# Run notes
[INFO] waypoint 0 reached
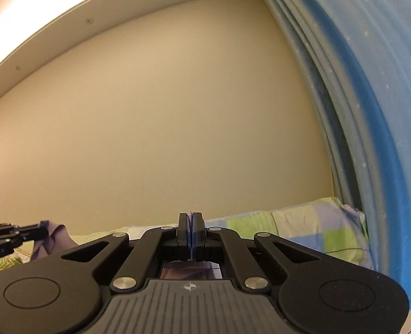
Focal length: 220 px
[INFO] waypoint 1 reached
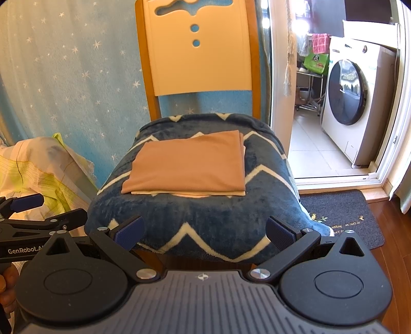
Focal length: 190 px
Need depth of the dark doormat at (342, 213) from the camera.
776 mm

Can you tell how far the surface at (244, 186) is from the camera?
350 mm

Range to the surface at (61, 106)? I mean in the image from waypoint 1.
578 mm

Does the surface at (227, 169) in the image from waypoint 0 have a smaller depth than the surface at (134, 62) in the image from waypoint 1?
no

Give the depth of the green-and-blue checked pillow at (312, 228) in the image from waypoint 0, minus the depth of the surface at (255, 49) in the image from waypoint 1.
193 mm

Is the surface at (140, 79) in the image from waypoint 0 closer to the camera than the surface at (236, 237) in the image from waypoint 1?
no

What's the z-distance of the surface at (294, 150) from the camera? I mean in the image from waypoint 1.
1297 mm

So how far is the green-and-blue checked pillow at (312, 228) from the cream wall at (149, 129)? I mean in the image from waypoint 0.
909 mm

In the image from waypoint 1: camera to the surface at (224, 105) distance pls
664 mm

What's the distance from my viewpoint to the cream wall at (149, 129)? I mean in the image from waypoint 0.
1144 mm

